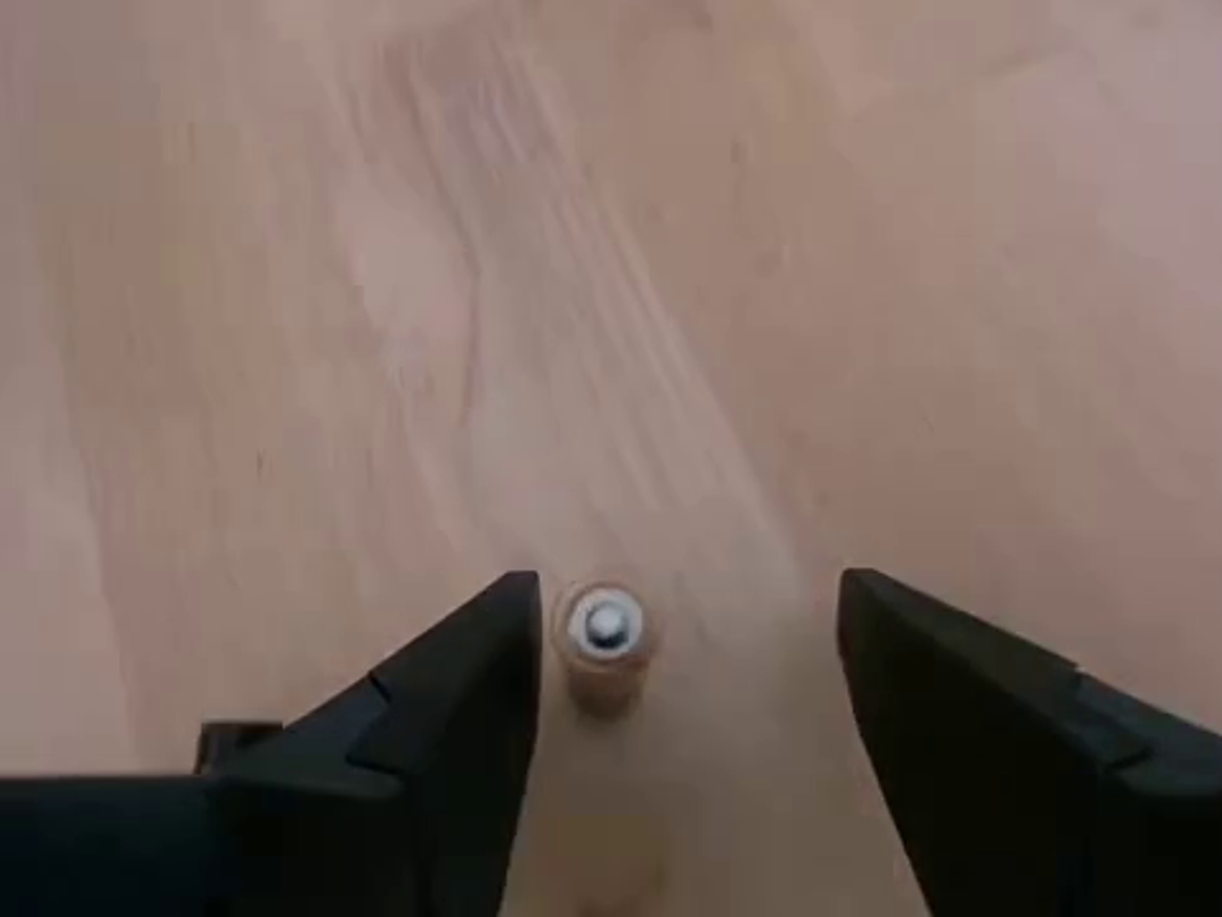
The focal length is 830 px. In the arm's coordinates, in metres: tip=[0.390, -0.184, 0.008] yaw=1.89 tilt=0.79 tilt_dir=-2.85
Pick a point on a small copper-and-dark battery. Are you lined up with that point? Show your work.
Small copper-and-dark battery: at (604, 640)
Where the gripper would land if lowered straight down: (685, 622)
Error right in the picture ≈ -0.012 m
Error up in the picture ≈ -0.004 m
Picture right, in the arm's axes = (cos(yaw), sin(yaw)) = (cos(1.89), sin(1.89)) = (-0.314, 0.949)
Picture up, in the arm's axes = (-sin(yaw), cos(yaw)) = (-0.949, -0.314)
Move = error right × picture right + error up × picture up = -0.012 × (-0.314, 0.949) + (-0.004) × (-0.949, -0.314) = (0.008, -0.010) m
Goal = tip + move = (0.390, -0.184) + (0.008, -0.010) = (0.398, -0.194) m
Distance to move = √(0.008² + (-0.010)²) = 0.013 m
Lined up (within 0.02 m)? 0.013 < 0.02, so yes
